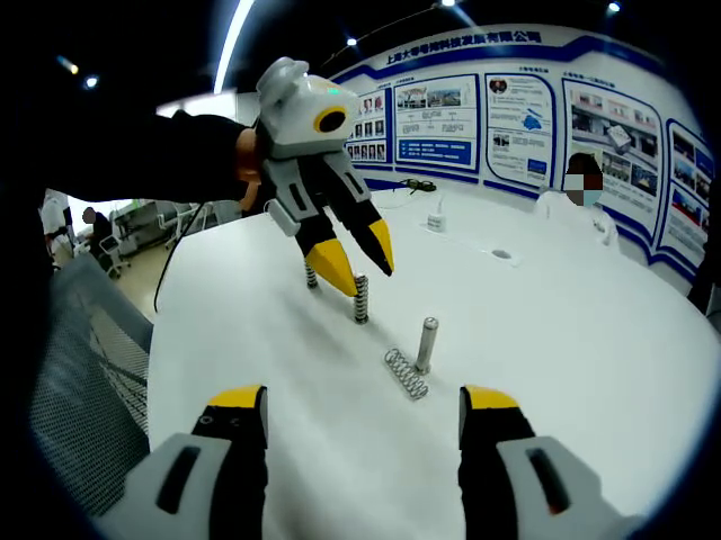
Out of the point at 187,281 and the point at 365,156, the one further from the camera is the point at 365,156.
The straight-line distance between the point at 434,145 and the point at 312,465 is 271.4cm.
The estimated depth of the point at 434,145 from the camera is 220.7cm.
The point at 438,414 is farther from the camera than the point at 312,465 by 3.5cm.
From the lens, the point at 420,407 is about 16.7cm away.
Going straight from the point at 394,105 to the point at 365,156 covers 95.3cm.
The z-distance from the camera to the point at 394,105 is 235.1cm.
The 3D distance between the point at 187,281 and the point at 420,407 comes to 42.2cm.
